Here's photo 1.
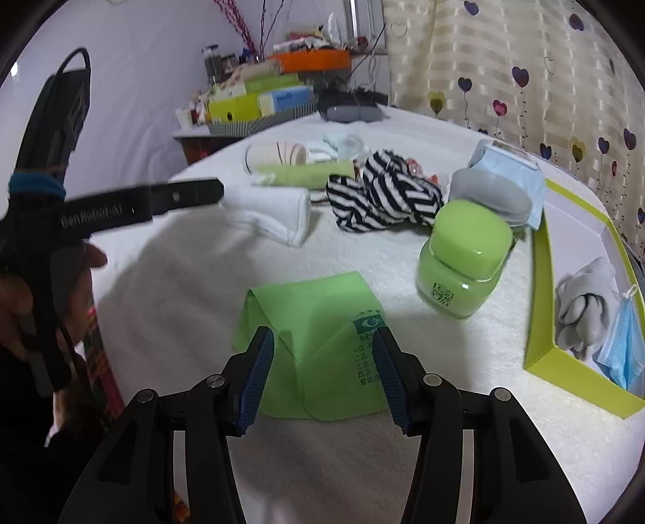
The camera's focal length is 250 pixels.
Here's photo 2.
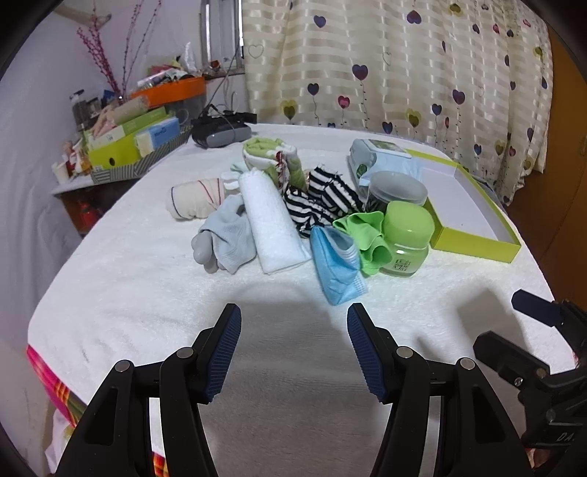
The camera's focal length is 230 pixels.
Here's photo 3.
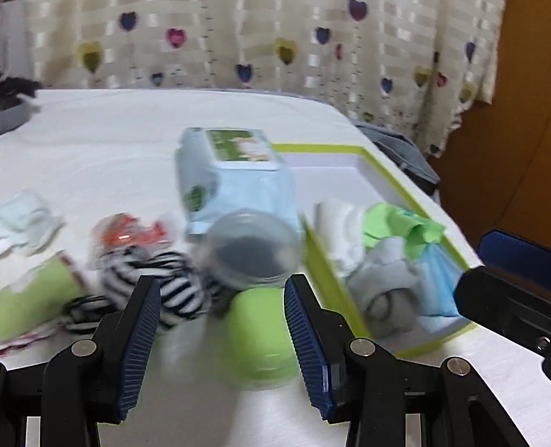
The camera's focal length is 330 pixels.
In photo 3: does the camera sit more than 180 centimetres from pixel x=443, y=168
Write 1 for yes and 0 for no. 0
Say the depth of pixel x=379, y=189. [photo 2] 21.9 centimetres
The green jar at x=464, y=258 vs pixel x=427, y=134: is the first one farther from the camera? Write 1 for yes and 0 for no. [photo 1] 0
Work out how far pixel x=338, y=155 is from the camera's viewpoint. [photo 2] 43.0 centimetres
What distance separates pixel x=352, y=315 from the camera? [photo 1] 14.1 centimetres
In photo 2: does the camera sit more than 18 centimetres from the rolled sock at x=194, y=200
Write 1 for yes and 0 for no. 1
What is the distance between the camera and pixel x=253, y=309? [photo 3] 18.8 centimetres
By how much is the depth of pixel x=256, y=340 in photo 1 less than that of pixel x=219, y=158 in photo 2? 32.6 centimetres
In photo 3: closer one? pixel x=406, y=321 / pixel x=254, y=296 Pixel x=254, y=296
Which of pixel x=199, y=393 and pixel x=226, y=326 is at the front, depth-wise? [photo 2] Pixel x=199, y=393
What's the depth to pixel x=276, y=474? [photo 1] 9.3 centimetres
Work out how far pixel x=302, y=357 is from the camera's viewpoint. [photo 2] 15.5 centimetres
